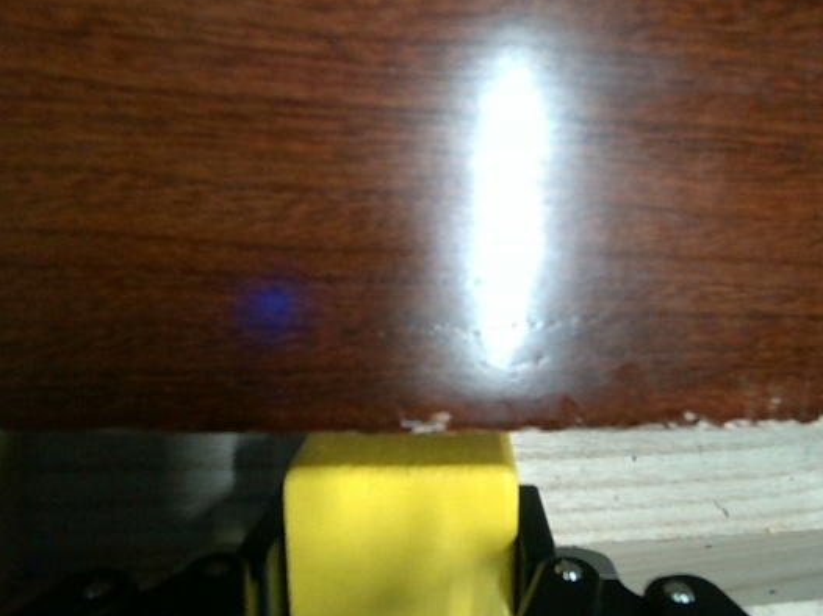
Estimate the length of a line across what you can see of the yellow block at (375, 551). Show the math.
Actual size ≈ 4.7 cm
Edges: (287, 551), (510, 551)
Apparent size = 510 − 287 = 223 px
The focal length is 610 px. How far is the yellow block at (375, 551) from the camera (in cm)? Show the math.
Distance from the camera = focal length × actual size ÷ apparent size = 610 × 4.7 ÷ 223 = 12.9 cm
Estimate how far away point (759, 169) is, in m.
0.102
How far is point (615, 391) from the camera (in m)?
0.098
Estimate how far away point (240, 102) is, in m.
0.084
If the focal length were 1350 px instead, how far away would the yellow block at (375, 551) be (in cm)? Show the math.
Distance from the camera = focal length × actual size ÷ apparent size = 1350 × 4.7 ÷ 223 = 28.5 cm
